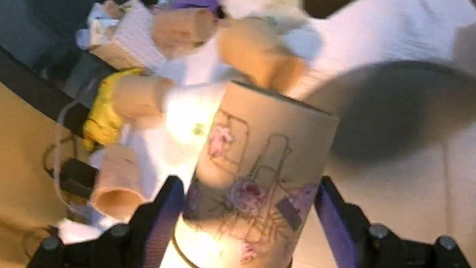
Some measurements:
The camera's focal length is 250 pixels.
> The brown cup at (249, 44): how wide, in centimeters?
5.9 cm
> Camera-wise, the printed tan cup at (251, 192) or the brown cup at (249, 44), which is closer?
The printed tan cup
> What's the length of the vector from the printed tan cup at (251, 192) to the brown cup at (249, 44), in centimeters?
19.4 cm
